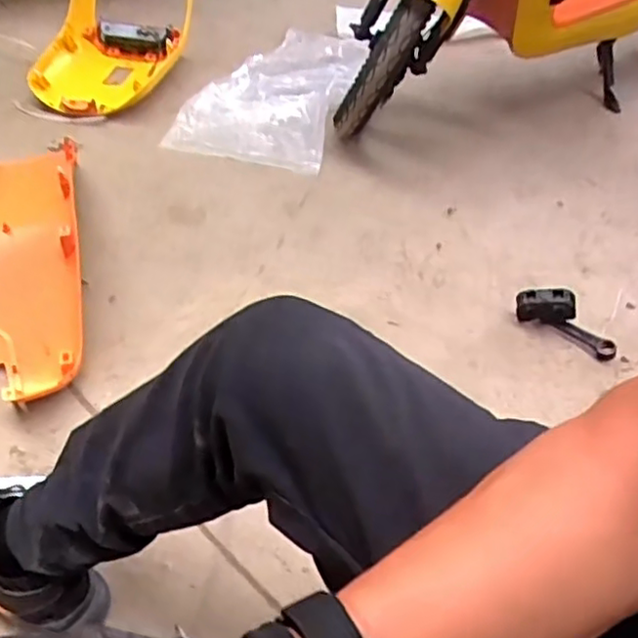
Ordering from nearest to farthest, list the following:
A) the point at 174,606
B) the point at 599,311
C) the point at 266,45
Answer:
the point at 174,606, the point at 599,311, the point at 266,45

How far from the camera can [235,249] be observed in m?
1.116

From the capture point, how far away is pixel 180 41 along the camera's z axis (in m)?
1.684

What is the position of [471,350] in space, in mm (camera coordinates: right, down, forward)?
(229, 47, 1002)

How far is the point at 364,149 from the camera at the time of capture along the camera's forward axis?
142.0 centimetres

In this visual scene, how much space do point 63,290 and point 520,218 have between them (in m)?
0.846

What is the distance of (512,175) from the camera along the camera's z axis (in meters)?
1.351

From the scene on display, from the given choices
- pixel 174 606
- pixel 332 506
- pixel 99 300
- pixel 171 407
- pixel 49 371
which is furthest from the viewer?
pixel 99 300

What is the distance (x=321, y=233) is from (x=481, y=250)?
0.298 meters

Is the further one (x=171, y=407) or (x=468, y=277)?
(x=468, y=277)

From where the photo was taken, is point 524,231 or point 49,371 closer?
point 49,371

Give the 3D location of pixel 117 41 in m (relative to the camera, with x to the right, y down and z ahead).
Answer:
(-0.533, -0.734, 1.684)

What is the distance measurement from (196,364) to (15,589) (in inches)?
13.01

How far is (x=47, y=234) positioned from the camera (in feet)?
3.071

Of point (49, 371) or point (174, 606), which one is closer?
point (174, 606)

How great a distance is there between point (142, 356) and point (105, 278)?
203 mm

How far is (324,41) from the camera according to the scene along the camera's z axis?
5.834 ft

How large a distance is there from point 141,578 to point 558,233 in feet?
3.158

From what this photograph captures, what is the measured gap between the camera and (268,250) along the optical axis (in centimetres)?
114.6

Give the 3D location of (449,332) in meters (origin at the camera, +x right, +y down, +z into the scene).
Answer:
(0.202, 0.021, 1.029)

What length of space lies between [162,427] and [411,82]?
1208mm

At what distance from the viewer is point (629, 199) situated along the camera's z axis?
1.374 metres

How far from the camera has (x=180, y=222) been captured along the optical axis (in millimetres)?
1184
